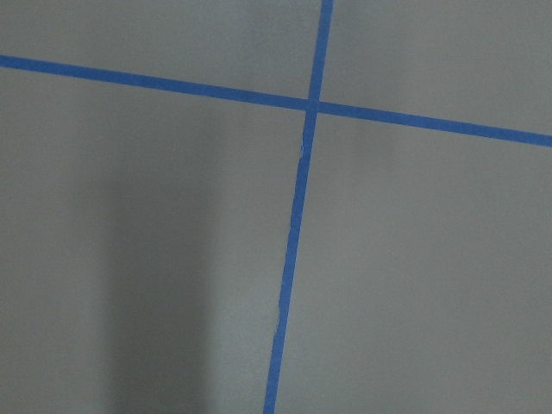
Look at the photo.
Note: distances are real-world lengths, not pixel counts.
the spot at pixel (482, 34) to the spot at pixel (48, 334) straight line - 463 mm
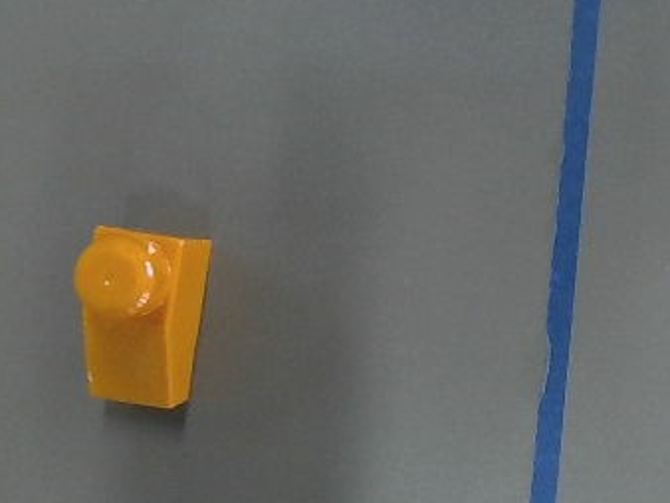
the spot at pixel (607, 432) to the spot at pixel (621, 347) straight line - 33 mm
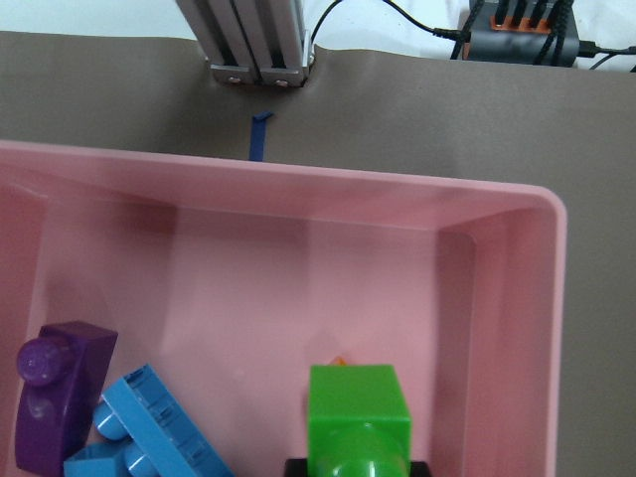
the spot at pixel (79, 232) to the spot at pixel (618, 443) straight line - 388 mm
